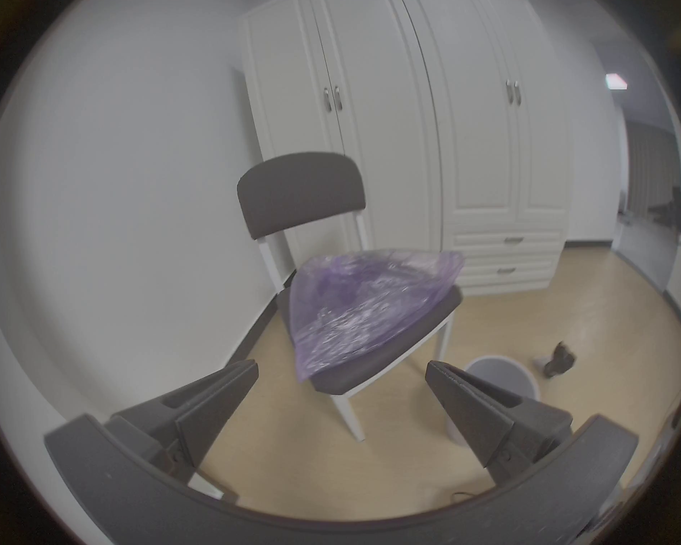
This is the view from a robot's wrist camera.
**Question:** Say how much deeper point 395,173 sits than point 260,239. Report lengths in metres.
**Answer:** Around 0.218 meters, I think.

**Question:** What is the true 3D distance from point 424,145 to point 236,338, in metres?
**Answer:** It's about 1.228 meters.

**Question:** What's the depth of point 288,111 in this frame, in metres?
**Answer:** I'd estimate 0.648 meters.

